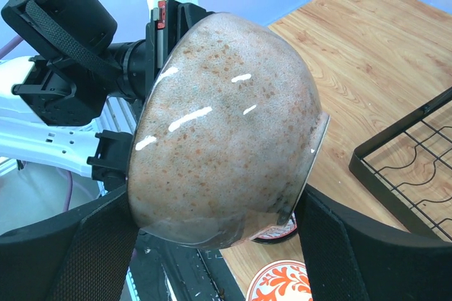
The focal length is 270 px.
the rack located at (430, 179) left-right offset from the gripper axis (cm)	33 right
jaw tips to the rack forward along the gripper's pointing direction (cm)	16
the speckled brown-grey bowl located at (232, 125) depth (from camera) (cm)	10
